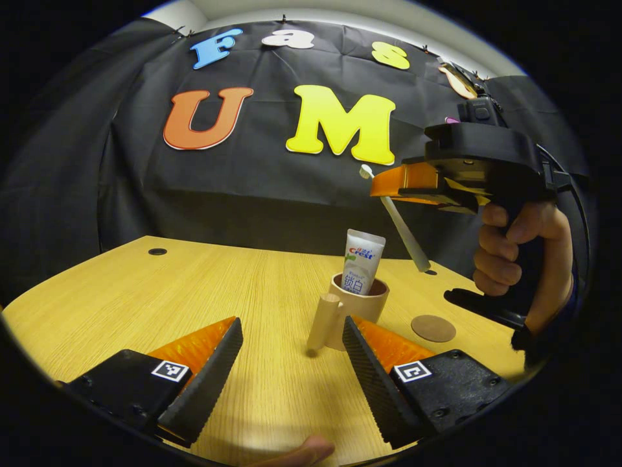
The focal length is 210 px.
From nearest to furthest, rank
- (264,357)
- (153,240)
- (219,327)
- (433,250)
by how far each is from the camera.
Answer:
1. (219,327)
2. (264,357)
3. (153,240)
4. (433,250)

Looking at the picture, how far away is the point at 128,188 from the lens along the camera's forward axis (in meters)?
0.459

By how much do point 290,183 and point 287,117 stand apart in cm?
23.1

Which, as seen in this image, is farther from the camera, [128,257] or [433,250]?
[433,250]

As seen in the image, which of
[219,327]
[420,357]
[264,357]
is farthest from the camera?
[264,357]

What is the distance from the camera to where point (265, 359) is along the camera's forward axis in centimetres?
17.8

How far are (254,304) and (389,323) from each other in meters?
0.211

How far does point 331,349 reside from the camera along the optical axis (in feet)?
0.688

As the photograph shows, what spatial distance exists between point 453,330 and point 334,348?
219mm

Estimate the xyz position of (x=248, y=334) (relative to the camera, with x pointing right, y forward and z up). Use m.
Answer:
(-0.074, 0.216, -0.139)

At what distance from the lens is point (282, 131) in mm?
514

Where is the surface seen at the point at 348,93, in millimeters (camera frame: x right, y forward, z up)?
(130, 510, 504)

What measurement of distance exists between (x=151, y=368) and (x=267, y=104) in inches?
26.75

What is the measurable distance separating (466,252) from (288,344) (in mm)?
755

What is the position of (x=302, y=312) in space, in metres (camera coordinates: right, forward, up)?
(-0.012, 0.287, -0.133)

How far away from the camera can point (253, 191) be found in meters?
0.526

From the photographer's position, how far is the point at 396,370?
6.5cm

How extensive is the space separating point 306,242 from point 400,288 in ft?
0.966

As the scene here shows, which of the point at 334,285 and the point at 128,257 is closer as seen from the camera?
the point at 334,285

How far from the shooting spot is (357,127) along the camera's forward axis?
1.743 feet

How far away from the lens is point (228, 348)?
9.8 cm

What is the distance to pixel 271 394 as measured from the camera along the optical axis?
13.0 cm

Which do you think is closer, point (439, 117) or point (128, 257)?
point (128, 257)
